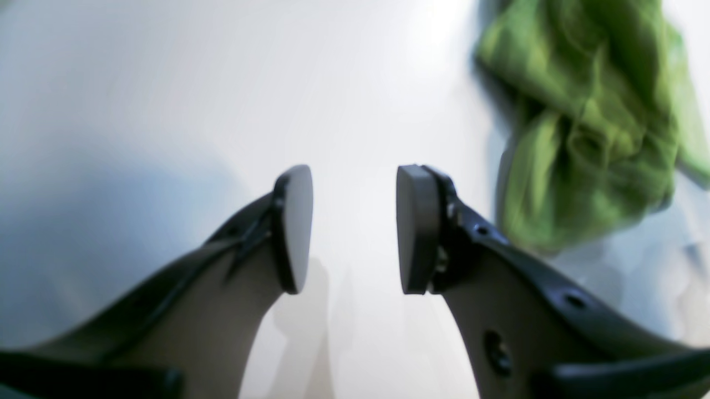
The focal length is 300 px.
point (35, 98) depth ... 7.7in.
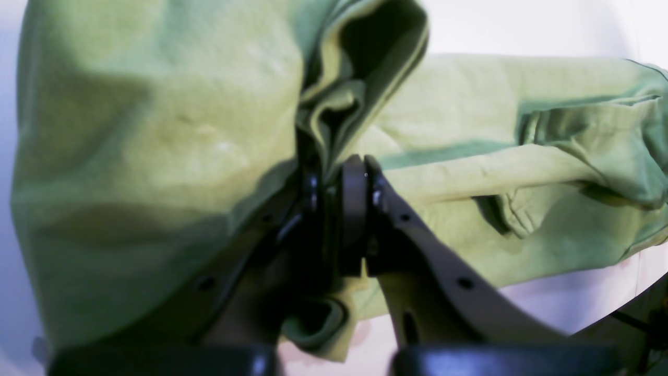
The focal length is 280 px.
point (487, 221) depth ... 6.4in.
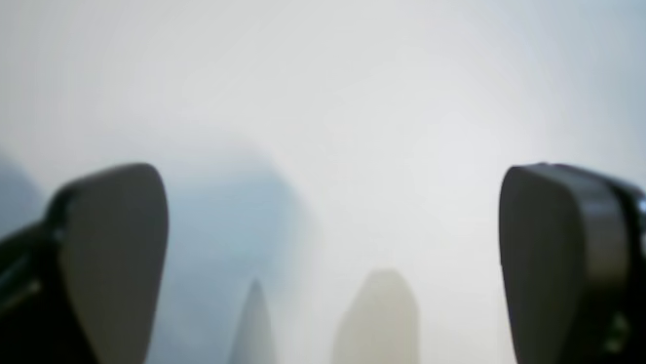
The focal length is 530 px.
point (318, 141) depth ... 7.3in.
